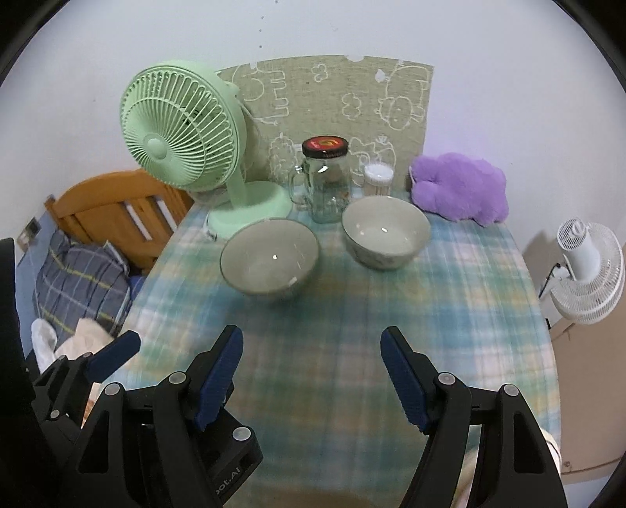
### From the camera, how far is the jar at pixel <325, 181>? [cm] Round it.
35 centimetres

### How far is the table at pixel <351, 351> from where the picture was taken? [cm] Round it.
27 centimetres

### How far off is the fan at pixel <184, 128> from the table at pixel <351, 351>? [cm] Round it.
33 centimetres

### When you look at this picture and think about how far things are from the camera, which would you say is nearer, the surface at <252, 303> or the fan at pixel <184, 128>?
The fan at pixel <184, 128>

